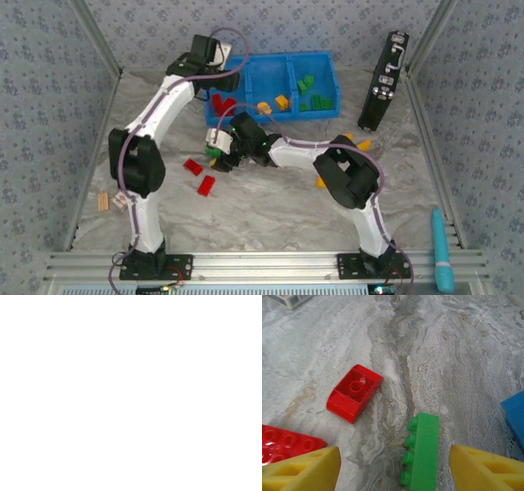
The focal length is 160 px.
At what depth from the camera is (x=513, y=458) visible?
6.70 inches

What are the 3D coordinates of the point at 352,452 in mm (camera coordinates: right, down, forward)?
(-39, 57, 152)

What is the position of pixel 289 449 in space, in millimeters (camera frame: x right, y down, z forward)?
(-85, 46, 129)

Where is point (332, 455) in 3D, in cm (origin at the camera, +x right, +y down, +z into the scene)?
(-3.2, 3.3, 8.4)

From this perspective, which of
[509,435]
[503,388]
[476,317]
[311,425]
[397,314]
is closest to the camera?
[311,425]

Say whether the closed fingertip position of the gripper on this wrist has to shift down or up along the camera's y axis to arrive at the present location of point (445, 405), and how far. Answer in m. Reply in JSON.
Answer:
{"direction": "up", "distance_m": 0.020}

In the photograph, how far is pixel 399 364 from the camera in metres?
0.209

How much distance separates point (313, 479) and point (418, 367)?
0.174 meters

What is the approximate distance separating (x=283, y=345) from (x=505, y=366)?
0.306m

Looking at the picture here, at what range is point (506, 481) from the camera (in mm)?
57

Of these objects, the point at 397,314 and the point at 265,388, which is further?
the point at 397,314

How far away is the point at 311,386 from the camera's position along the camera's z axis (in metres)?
0.178

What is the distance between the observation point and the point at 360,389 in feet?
0.524

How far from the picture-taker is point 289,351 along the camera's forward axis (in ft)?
0.640

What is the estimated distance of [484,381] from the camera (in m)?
0.215

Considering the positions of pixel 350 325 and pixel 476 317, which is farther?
pixel 476 317

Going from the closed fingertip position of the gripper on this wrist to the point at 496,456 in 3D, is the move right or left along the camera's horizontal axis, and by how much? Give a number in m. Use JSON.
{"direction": "right", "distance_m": 0.048}

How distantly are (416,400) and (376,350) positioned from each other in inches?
3.42

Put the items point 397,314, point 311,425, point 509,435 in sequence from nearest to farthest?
1. point 311,425
2. point 509,435
3. point 397,314

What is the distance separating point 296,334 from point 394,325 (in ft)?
0.448

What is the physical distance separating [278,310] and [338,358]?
122 millimetres

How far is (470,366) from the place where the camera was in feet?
0.734

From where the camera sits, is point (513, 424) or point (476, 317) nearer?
point (513, 424)

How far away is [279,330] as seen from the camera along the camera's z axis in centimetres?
20.8

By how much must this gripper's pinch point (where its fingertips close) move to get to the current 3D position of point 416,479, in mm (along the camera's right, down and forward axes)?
(16, 30, 27)

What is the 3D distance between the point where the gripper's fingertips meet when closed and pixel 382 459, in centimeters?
6.7

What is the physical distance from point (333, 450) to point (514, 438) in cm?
19.7
